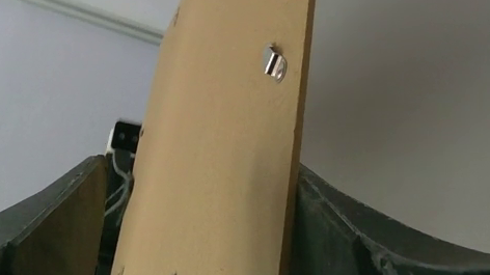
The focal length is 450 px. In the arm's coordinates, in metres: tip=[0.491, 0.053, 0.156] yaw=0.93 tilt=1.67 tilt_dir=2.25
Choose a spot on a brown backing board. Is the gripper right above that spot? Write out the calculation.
Brown backing board: at (207, 224)
Going straight down, the gripper lands at: (229, 175)
Error right in the image ≈ -0.021 m
Error up in the image ≈ -0.005 m
Image right, in the arm's axes = (cos(yaw), sin(yaw)) = (cos(0.93), sin(0.93)) = (0.598, 0.802)
Image up, in the arm's axes = (-sin(yaw), cos(yaw)) = (-0.802, 0.598)
Move = error right × image right + error up × image up = -0.021 × (0.598, 0.802) + (-0.005) × (-0.802, 0.598) = (-0.009, -0.020) m
Target = tip + move = (0.491, 0.053) + (-0.009, -0.020) = (0.482, 0.033) m
Distance to move = √((-0.009)² + (-0.020)²) = 0.022 m
Lined up (within 0.02 m)? 0.022 ≥ 0.02, so no
